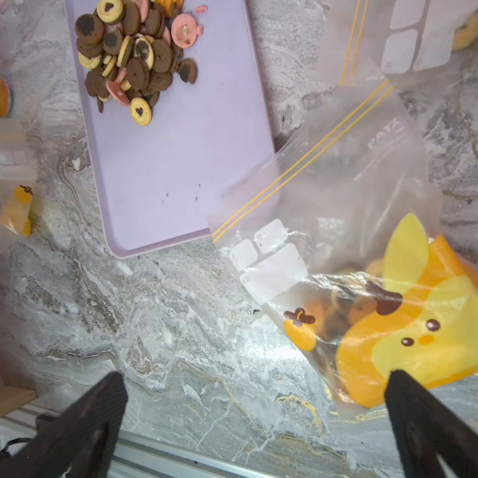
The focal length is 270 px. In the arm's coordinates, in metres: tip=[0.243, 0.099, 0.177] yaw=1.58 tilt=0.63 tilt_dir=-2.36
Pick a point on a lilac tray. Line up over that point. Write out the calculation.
Lilac tray: pixel (165, 166)
Where the gripper would land: (325, 304)
Gap right in the picture ≈ -0.207 m
Gap up in the picture ≈ 0.122 m
Picture right, in the arm's axes = (cos(yaw), sin(yaw)) = (cos(1.58), sin(1.58)) = (-0.009, 1.000)
Picture up, in the arm's axes = (-sin(yaw), cos(yaw)) = (-1.000, -0.009)
Move = gap right * picture right + gap up * picture up = -0.207 * (-0.009, 1.000) + 0.122 * (-1.000, -0.009) = (-0.120, -0.208) m
Goal = tip + move = (0.243, 0.099) + (-0.120, -0.208) = (0.123, -0.109) m
Distance to move = sqrt((-0.120)^2 + (-0.208)^2) = 0.240 m
Lined up already (within 0.02 m)? 0.240 >= 0.02, so no
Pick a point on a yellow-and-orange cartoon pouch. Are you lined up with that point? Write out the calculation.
Yellow-and-orange cartoon pouch: pixel (436, 324)
Where the gripper would land: (325, 304)
Gap right in the picture ≈ 0.068 m
Gap up in the picture ≈ -0.003 m
Picture right, in the arm's axes = (cos(yaw), sin(yaw)) = (cos(1.58), sin(1.58)) = (-0.009, 1.000)
Picture up, in the arm's axes = (-sin(yaw), cos(yaw)) = (-1.000, -0.009)
Move = gap right * picture right + gap up * picture up = 0.068 * (-0.009, 1.000) + (-0.003) * (-1.000, -0.009) = (0.002, 0.068) m
Goal = tip + move = (0.243, 0.099) + (0.002, 0.068) = (0.245, 0.167) m
Distance to move = sqrt(0.002^2 + 0.068^2) = 0.068 m
Lined up (within 0.02 m)? 0.068 >= 0.02, so no
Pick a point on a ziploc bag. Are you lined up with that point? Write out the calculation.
Ziploc bag: pixel (327, 238)
Where the gripper would land: (325, 304)
Gap right in the picture ≈ -0.002 m
Gap up in the picture ≈ 0.046 m
Picture right, in the arm's axes = (cos(yaw), sin(yaw)) = (cos(1.58), sin(1.58)) = (-0.009, 1.000)
Picture up, in the arm's axes = (-sin(yaw), cos(yaw)) = (-1.000, -0.009)
Move = gap right * picture right + gap up * picture up = -0.002 * (-0.009, 1.000) + 0.046 * (-1.000, -0.009) = (-0.046, -0.002) m
Goal = tip + move = (0.243, 0.099) + (-0.046, -0.002) = (0.197, 0.097) m
Distance to move = sqrt((-0.046)^2 + (-0.002)^2) = 0.046 m
Lined up (within 0.02 m)? 0.046 >= 0.02, so no
